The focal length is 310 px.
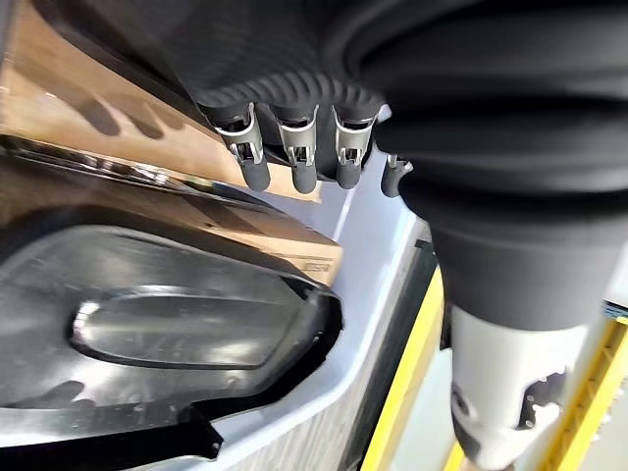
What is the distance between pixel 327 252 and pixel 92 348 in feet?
0.722

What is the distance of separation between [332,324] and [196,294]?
17.7cm

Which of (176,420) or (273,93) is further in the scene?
(176,420)

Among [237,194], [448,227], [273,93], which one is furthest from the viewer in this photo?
[237,194]

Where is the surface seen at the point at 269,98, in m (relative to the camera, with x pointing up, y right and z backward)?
(0.045, -0.015, -0.089)

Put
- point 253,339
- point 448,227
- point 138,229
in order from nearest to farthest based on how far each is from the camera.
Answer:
point 448,227 → point 138,229 → point 253,339

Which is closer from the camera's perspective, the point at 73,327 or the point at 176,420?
the point at 73,327

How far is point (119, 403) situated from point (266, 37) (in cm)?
24.0

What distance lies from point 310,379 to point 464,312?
1.034 feet

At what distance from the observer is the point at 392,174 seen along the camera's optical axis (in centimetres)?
15.5

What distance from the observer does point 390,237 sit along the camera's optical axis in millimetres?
387

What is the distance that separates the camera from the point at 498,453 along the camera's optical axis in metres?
0.069

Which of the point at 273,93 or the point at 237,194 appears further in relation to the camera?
the point at 237,194

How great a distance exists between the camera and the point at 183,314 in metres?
0.222

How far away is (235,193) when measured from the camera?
31.8 centimetres

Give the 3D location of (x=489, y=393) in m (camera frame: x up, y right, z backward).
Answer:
(-0.030, 0.036, -0.066)

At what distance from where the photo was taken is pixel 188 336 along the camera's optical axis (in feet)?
0.762

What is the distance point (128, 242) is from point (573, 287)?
0.195 m

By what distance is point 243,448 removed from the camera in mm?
248

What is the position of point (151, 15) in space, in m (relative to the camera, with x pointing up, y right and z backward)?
(0.051, -0.036, -0.066)

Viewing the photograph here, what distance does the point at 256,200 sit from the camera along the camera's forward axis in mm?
356

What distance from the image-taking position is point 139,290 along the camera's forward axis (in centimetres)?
19.2

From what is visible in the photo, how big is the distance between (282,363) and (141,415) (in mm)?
139
